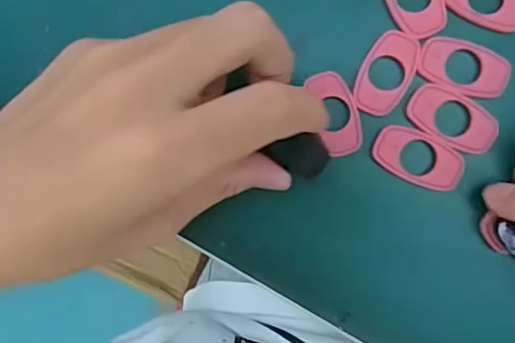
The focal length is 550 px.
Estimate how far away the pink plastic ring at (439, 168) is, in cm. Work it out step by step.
Edges: (375, 140), (462, 174)
Physical span ~ 3.5 cm
Apparent span = sqrt((462 - 375)**2 + (174 - 140)**2) = 93 px
Depth = focal length * physical span / apparent span = 550 * 3.5 / 93 = 20.7 cm
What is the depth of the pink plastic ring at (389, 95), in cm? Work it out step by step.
Edges: (407, 35), (364, 112)
Physical span ~ 3.3 cm
Apparent span = sqrt((407 - 364)**2 + (112 - 35)**2) = 88 px
Depth = focal length * physical span / apparent span = 550 * 3.3 / 88 = 20.6 cm
